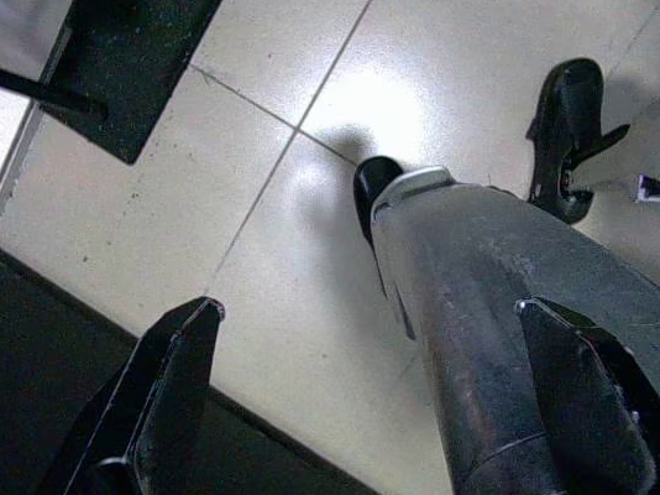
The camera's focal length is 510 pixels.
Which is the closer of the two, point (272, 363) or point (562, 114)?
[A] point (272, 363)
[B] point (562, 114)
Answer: B
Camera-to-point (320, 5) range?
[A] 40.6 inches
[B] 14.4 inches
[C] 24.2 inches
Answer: C
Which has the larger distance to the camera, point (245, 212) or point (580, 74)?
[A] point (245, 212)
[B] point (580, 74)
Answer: A
